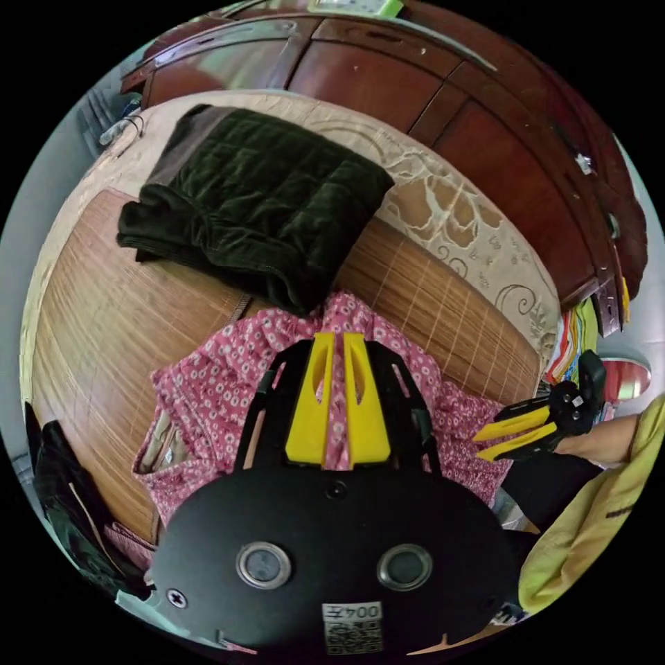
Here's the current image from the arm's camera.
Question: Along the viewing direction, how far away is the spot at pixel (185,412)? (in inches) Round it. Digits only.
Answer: 8

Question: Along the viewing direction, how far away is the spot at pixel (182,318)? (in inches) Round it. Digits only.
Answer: 9

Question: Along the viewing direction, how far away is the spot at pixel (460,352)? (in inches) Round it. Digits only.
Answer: 13

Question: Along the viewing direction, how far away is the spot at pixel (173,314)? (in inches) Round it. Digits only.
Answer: 9

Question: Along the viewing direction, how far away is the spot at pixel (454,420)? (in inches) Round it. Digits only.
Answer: 12

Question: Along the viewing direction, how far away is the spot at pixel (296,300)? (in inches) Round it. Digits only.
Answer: 7

